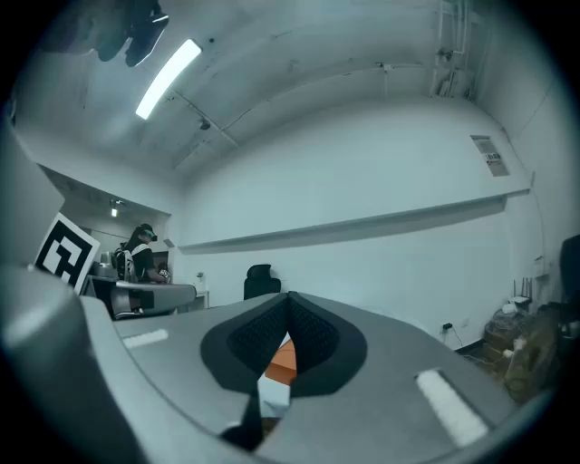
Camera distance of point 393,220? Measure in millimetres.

Around 1065 millimetres

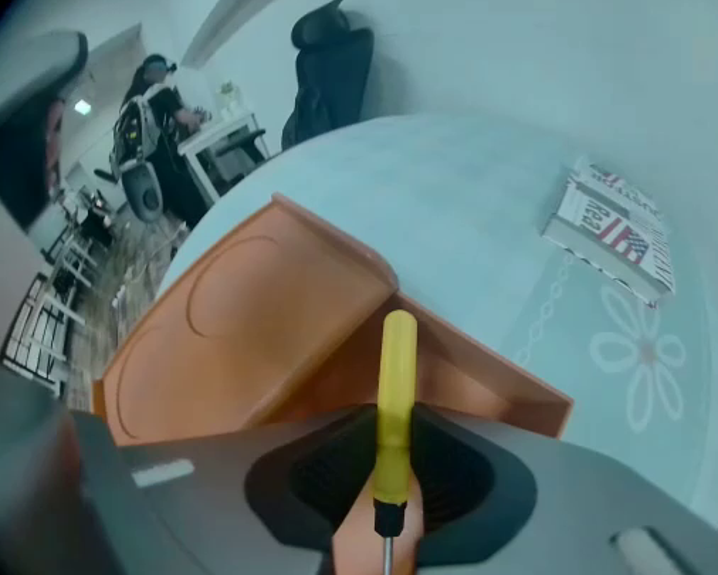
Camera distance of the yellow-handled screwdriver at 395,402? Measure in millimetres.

Around 96 millimetres

